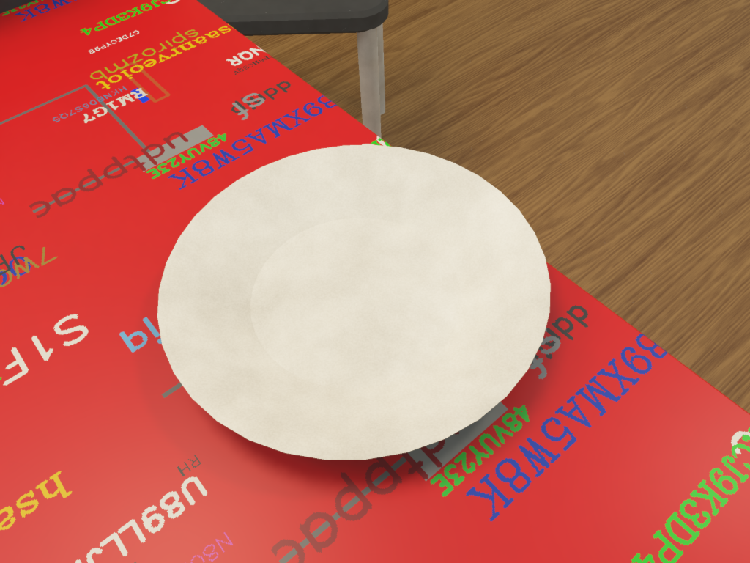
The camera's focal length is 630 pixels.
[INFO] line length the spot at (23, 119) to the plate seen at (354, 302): 26.4 cm
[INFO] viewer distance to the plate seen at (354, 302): 30.4 cm
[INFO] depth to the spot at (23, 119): 40.6 cm
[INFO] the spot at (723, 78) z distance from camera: 145.0 cm
